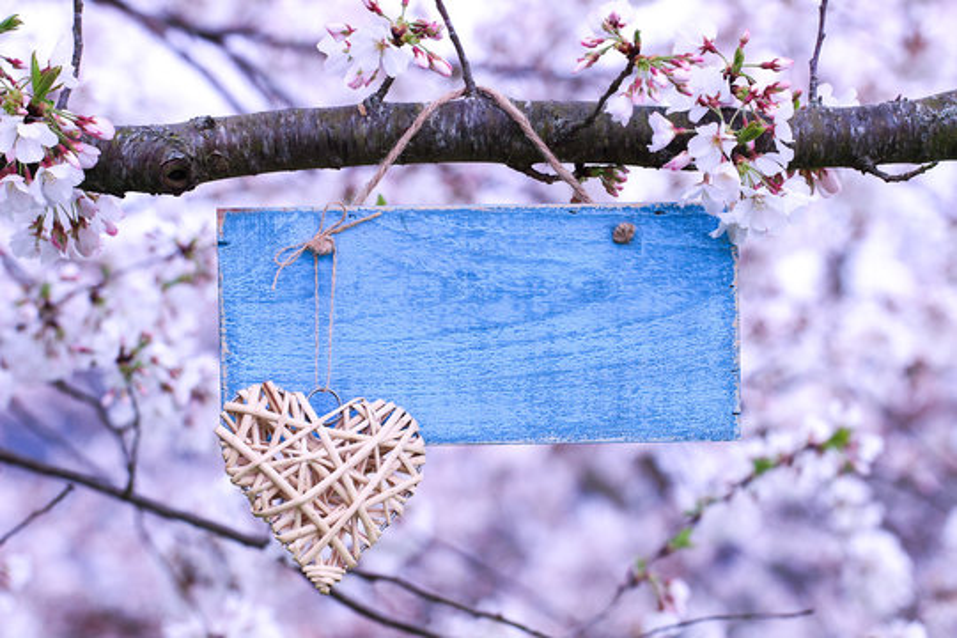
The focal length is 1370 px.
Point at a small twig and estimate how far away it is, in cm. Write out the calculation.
Position in the image: (133, 442)
Opposite edges: (132, 385), (132, 493)
Span in the image = 493 - 385 = 108 px
True span: about 8.7 cm
Depth = focal length * true span / span in the image = 1370 * 8.7 / 108 = 110.4 cm
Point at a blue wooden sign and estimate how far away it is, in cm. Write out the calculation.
Position in the image: (497, 318)
Opposite edges: (220, 296), (734, 339)
Span in the image = sqrt((734 - 220)^2 + (339 - 296)^2) = 516 px
True span: about 30.8 cm
Depth = focal length * true span / span in the image = 1370 * 30.8 / 516 = 81.8 cm
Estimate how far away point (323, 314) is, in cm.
80.3
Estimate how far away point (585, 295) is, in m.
0.820
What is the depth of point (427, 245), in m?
0.808
